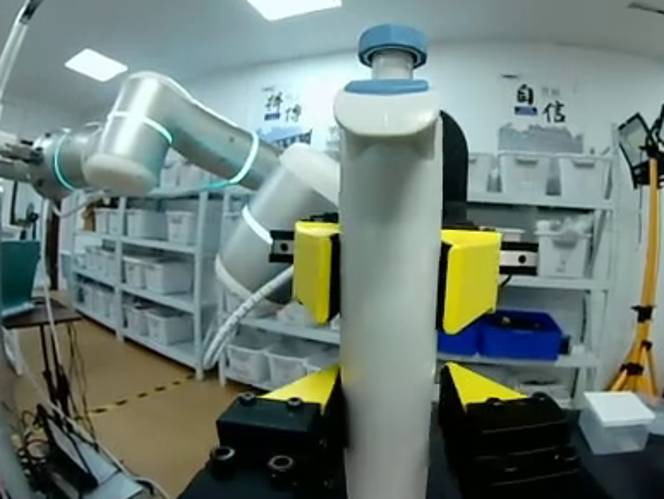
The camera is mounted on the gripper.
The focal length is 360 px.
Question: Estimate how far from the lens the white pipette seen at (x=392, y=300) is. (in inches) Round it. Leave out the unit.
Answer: 3

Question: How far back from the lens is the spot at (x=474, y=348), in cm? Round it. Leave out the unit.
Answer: 167

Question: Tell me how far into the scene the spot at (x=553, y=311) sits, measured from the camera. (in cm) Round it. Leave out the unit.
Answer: 200

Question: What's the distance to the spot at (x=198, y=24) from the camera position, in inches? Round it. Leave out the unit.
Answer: 93

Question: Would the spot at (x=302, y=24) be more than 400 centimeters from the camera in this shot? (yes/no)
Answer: no

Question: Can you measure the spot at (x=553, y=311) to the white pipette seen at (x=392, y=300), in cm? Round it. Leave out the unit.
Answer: 240

